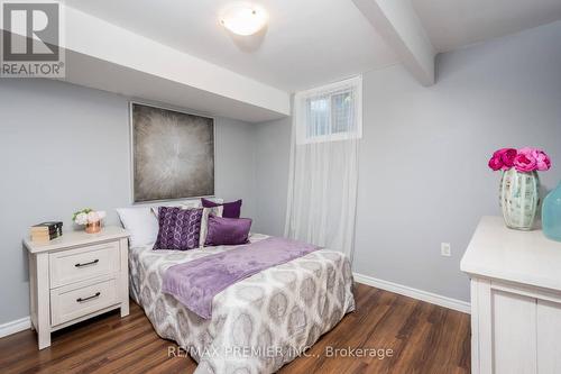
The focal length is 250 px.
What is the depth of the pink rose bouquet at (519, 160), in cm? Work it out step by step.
Edges: (487, 161), (551, 161)
True size ≈ 33.1 cm
Size in pixels = 551 − 487 = 64 px
Distance = focal length × true size / size in pixels = 250 × 33.1 / 64 = 129.3 cm
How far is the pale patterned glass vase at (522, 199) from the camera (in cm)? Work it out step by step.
Edges: (515, 169), (515, 229)
True size ≈ 31.1 cm
Size in pixels = 229 − 169 = 60 px
Distance = focal length × true size / size in pixels = 250 × 31.1 / 60 = 129.6 cm
